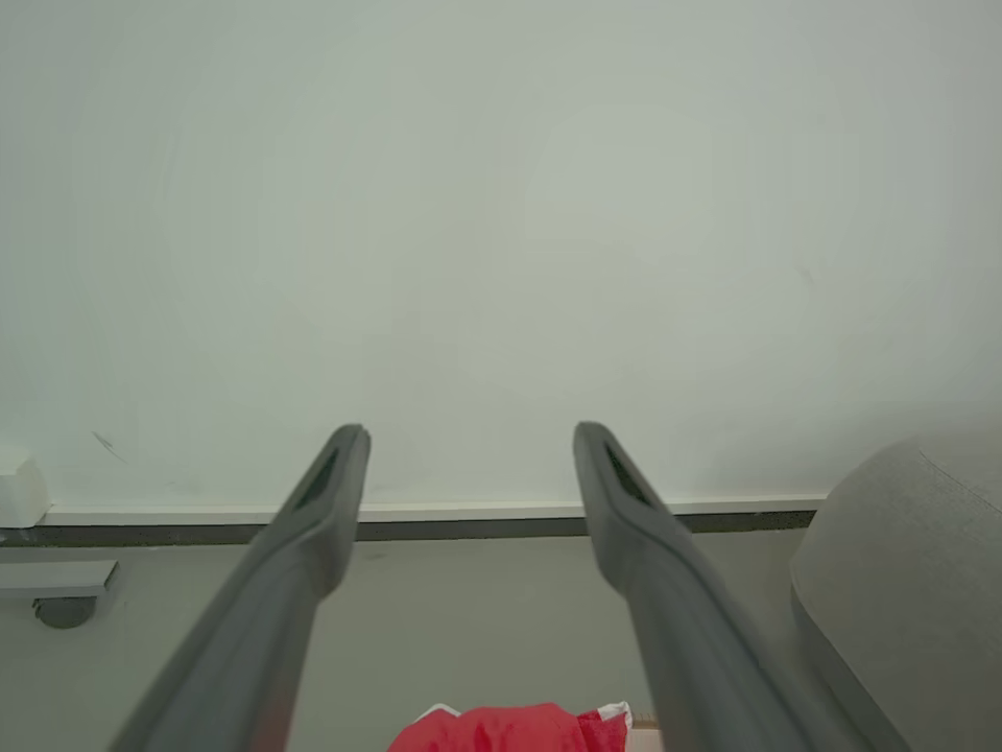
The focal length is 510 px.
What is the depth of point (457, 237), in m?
0.583
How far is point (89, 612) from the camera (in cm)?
62.8
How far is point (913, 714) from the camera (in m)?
0.445
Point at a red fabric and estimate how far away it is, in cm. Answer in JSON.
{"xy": [511, 727], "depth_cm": 40.2}
